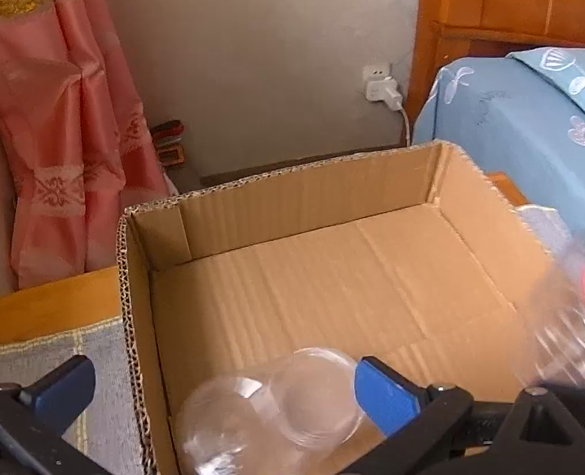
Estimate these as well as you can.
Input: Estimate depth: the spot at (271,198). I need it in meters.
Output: Looks like 0.297 m.
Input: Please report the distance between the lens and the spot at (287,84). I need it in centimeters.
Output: Maybe 103.6 cm.
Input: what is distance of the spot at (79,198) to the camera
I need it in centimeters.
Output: Roughly 59.7 cm from the viewpoint.
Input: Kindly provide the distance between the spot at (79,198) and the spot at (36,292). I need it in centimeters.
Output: Looks like 33.9 cm.
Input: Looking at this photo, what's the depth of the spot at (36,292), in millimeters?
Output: Roughly 297 mm from the viewpoint.
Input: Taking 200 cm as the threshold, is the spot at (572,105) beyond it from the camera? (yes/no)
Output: no
